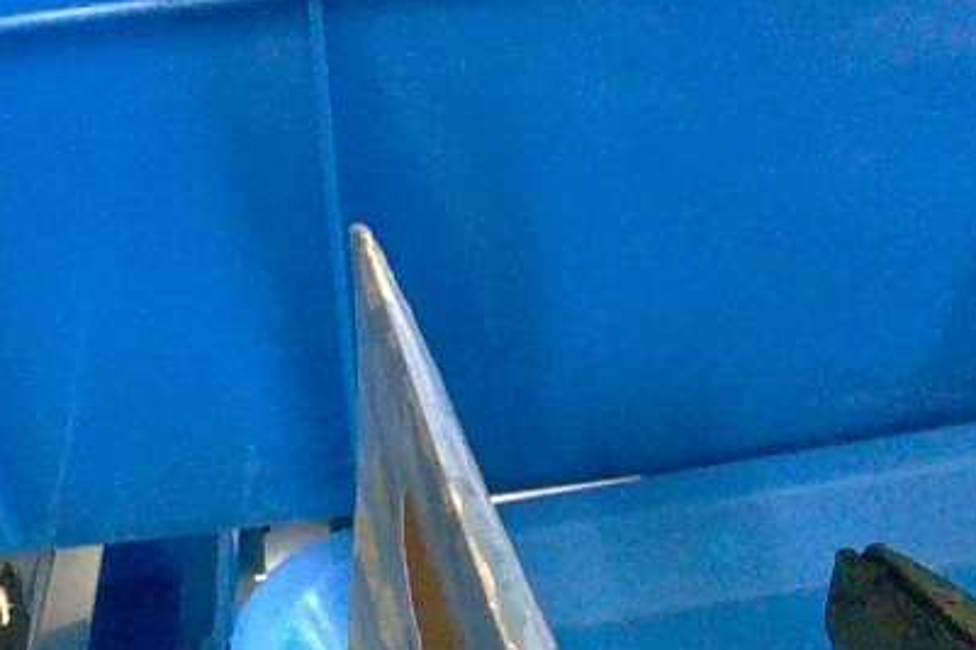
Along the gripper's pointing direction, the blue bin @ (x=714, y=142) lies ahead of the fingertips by 141 millimeters.
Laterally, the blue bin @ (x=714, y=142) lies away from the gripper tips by 74 millimeters right.
